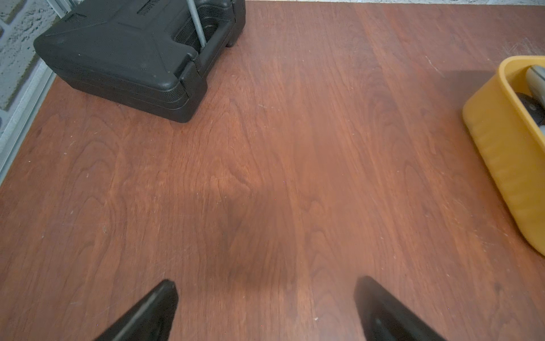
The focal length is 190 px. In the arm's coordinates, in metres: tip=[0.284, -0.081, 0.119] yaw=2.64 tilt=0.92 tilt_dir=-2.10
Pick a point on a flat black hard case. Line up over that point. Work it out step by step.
Flat black hard case: at (123, 56)
Where the gripper would land: (264, 277)
Error right in the image ~ -0.166 m
Error up in the image ~ 0.215 m
Image right, in the arm's axes = (cos(yaw), sin(yaw)) = (cos(2.64), sin(2.64)) = (-0.877, 0.481)
Image up, in the arm's axes = (-sin(yaw), cos(yaw)) = (-0.481, -0.877)
Move = error right * image right + error up * image up = -0.166 * (-0.877, 0.481) + 0.215 * (-0.481, -0.877) = (0.042, -0.268) m
New position = tip + move = (0.284, -0.081) + (0.042, -0.268) = (0.326, -0.349) m
Distance to move = sqrt(0.042**2 + (-0.268)**2) = 0.271 m
Lined up to begin with (within 0.02 m)? 0.271 >= 0.02, so no
